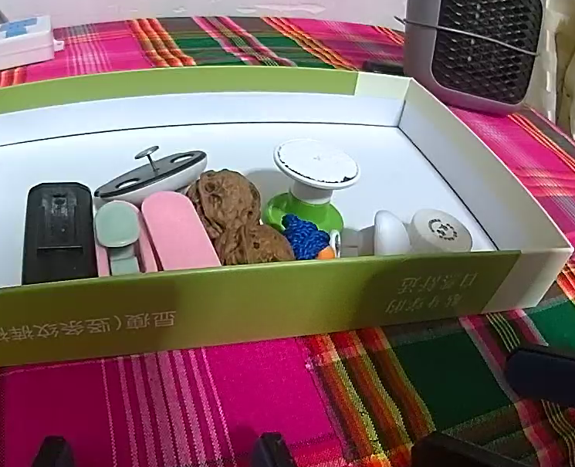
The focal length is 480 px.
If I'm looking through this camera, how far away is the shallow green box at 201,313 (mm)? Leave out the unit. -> 133
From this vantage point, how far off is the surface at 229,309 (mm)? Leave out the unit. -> 135
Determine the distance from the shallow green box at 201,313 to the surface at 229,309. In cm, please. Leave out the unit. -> 0.8
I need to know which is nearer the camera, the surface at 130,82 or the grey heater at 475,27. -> surface at 130,82
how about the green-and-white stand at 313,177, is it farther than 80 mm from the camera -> Yes.
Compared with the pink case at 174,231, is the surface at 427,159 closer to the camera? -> No.
